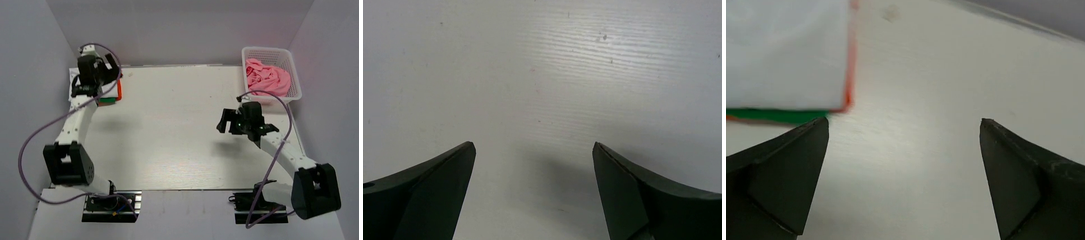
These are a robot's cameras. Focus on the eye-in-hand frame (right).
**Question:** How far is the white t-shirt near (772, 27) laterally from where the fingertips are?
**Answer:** left by 16.7 centimeters

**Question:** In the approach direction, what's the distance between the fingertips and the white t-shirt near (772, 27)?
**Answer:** around 18.7 centimeters

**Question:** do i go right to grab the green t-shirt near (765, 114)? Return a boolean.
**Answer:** false

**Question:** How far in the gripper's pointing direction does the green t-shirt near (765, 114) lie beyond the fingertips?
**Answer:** around 10.5 centimeters

